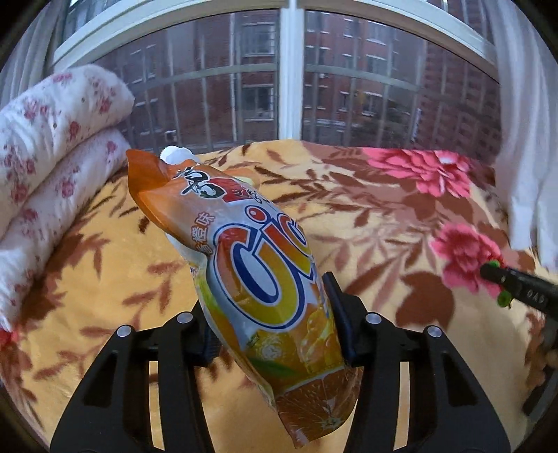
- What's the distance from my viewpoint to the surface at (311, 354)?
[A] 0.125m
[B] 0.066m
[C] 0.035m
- [B] 0.066m
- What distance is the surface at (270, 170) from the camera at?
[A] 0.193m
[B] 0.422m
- [B] 0.422m
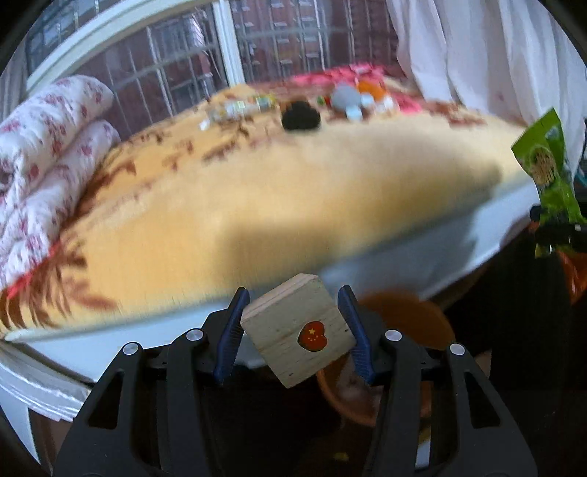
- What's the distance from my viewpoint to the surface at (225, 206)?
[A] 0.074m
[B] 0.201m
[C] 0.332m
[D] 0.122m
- [B] 0.201m
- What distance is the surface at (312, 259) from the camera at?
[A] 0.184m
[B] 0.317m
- [A] 0.184m
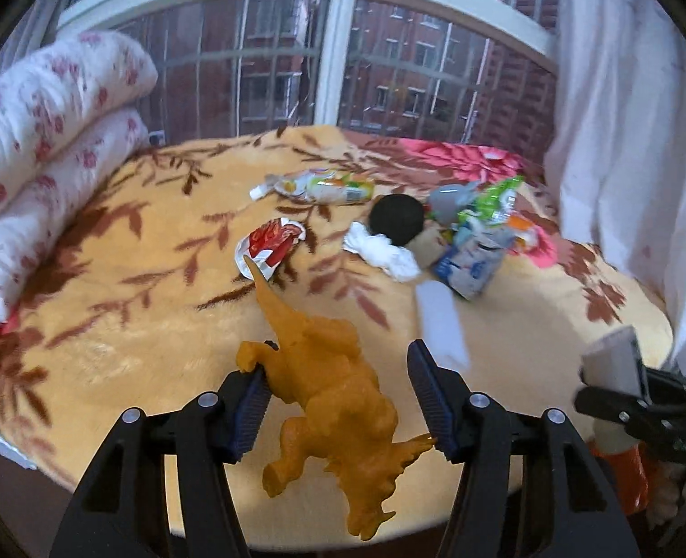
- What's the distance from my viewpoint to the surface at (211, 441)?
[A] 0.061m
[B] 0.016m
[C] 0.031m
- [A] 0.061m
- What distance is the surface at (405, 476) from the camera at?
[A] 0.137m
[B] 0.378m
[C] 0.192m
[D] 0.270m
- [A] 0.137m
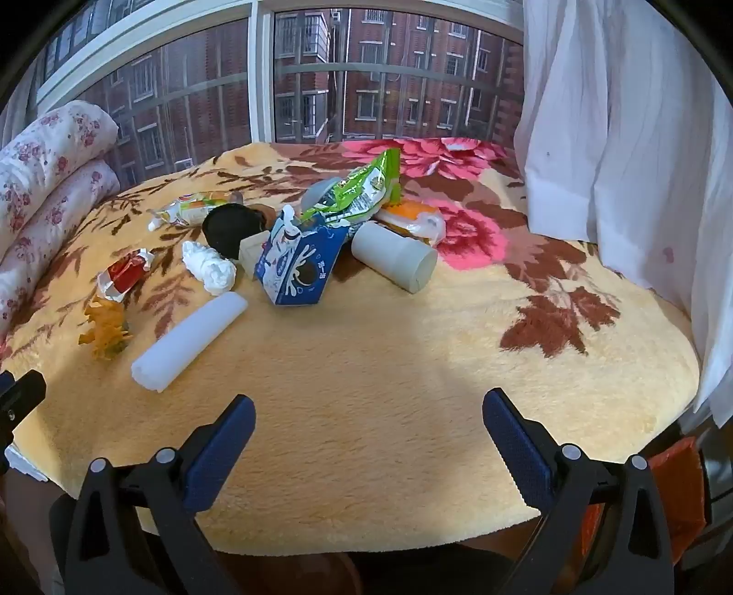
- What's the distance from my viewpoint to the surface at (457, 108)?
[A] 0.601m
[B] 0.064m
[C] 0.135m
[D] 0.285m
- [A] 0.601m
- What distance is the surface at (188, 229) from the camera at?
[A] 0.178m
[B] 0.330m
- [B] 0.330m
